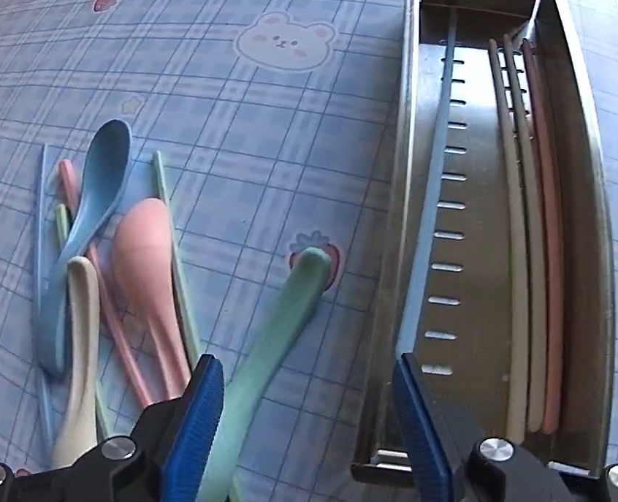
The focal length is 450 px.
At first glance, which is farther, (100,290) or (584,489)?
(100,290)

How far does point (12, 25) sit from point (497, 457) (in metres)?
0.517

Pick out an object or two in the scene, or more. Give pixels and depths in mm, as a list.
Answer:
- white spoon (78, 355): 202 mm
- blue chopstick (429, 231): 208 mm
- blue spoon (89, 209): 232 mm
- pink spoon (147, 267): 204 mm
- green spoon (272, 348): 197 mm
- steel utensil tray (597, 202): 162 mm

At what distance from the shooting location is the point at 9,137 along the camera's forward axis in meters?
0.284

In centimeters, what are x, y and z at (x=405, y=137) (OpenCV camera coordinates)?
(4.1, -4.8, 18.4)

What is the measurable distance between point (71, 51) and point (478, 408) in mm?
376

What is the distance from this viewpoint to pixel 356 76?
0.821 ft

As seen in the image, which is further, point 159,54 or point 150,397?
point 159,54

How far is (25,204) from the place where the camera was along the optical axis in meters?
0.259

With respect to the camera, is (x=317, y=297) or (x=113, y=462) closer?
(x=113, y=462)

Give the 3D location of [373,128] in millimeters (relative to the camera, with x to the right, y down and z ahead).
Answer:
(35, -66, 236)

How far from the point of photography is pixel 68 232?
0.783 feet

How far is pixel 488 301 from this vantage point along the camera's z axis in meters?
0.195

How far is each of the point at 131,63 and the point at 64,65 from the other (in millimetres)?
71

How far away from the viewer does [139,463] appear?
2.84 inches

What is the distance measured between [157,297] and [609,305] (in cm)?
19.7

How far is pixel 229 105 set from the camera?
256 mm

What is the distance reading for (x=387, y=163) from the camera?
22.7 cm
